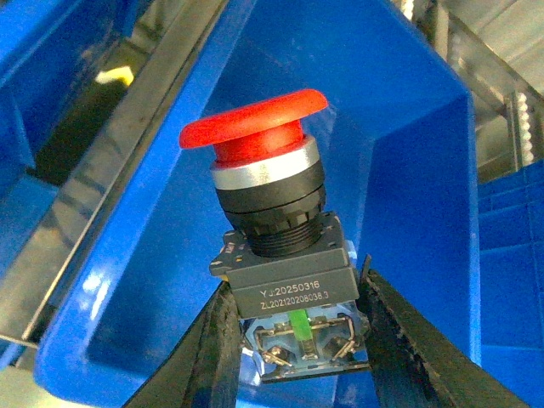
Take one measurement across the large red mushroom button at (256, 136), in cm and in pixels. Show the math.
Physical span ~ 1.3 cm
Edges: (248, 105), (263, 158)
Span in the image = sqrt((263 - 248)**2 + (158 - 105)**2) = 55 px
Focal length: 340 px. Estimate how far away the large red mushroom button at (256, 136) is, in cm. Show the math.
Distance from the camera = focal length * physical span / span in the image = 340 * 1.3 / 55 = 8.0 cm
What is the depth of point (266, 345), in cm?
9.6
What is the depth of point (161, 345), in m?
0.304
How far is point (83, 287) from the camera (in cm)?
15.6
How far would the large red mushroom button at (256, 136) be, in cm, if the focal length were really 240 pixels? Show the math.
Distance from the camera = focal length * physical span / span in the image = 240 * 1.3 / 55 = 5.7 cm
